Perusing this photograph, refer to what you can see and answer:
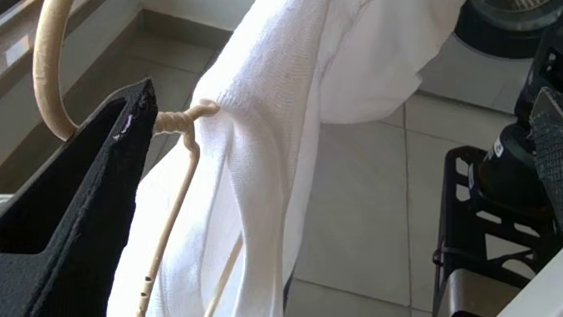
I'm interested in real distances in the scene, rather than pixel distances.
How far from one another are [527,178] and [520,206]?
0.045 metres

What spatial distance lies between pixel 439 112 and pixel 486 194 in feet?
3.398

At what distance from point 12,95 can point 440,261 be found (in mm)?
836

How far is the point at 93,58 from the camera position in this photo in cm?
135.0

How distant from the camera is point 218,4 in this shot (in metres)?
1.520

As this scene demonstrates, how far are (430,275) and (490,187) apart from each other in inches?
22.94

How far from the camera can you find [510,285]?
0.552 metres

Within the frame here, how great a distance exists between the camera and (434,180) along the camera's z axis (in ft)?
4.605

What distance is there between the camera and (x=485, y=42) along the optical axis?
1.520 metres

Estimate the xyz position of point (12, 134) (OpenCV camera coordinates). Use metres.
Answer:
(-0.522, -0.049, 1.062)

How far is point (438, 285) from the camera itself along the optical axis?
57.7 centimetres

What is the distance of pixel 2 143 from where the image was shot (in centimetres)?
103.9

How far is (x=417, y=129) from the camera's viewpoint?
1.550m

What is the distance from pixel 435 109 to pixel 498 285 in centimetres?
116.0

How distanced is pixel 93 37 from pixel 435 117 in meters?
0.984

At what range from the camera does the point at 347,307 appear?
1.069 m

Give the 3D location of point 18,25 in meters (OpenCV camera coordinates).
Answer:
(-0.525, -0.268, 1.076)

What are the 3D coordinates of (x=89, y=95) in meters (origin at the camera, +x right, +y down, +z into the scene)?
(-0.485, -0.161, 1.371)
